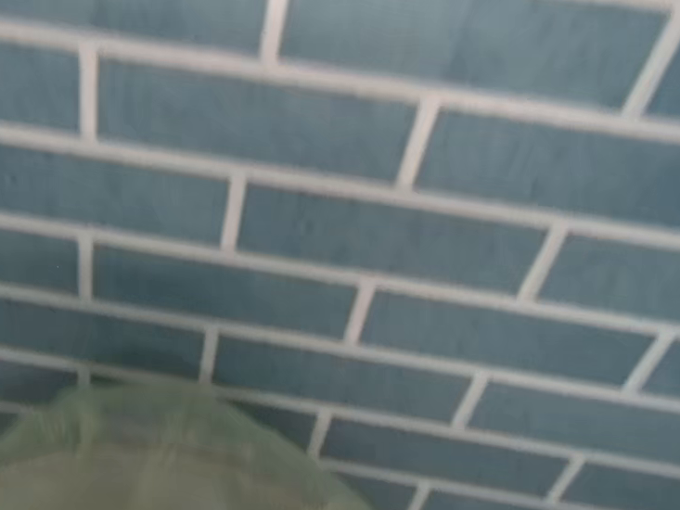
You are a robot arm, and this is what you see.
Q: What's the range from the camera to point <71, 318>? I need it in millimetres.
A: About 286 mm from the camera.
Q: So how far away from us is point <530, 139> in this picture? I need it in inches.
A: That's 9.8 in.
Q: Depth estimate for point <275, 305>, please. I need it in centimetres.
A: Approximately 28.9 cm.
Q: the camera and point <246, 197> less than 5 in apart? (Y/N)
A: N.
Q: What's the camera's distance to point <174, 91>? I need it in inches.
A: Approximately 8.8 in.
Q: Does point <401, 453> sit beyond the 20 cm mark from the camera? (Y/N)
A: Y.
